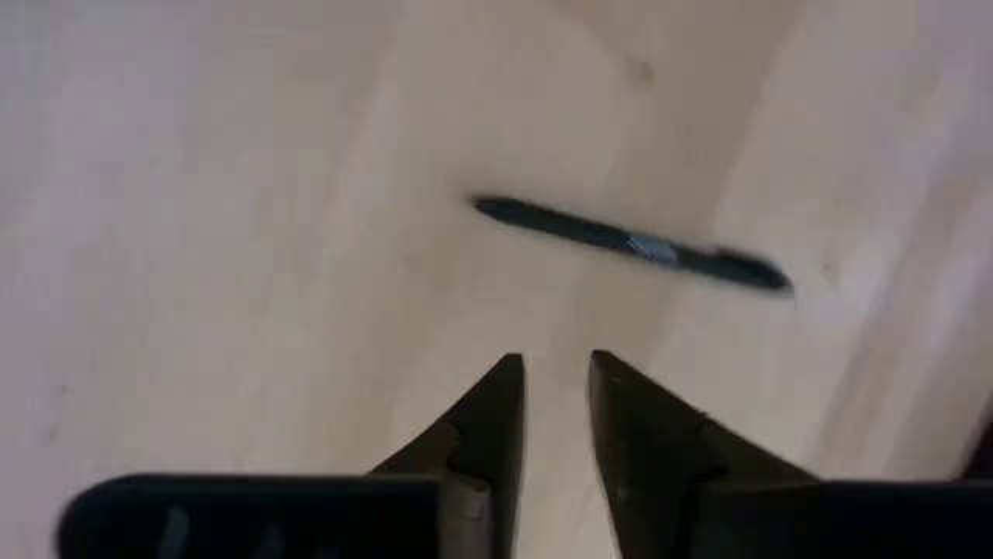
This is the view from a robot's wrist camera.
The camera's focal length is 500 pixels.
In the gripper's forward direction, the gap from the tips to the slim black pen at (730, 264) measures 10.7 cm.
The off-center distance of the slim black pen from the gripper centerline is 8.7 cm right.
